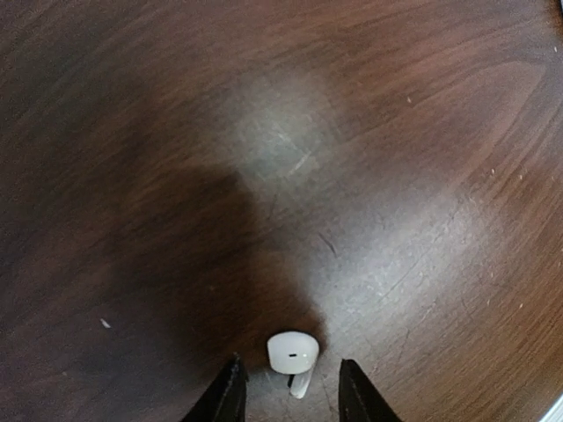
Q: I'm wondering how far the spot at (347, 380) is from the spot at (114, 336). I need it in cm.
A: 8.4
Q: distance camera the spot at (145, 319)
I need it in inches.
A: 3.7
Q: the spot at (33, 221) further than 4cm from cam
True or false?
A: true
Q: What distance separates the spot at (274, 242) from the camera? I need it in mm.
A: 99
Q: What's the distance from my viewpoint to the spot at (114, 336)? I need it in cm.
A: 9.3
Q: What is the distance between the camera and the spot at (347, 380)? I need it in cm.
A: 8.1
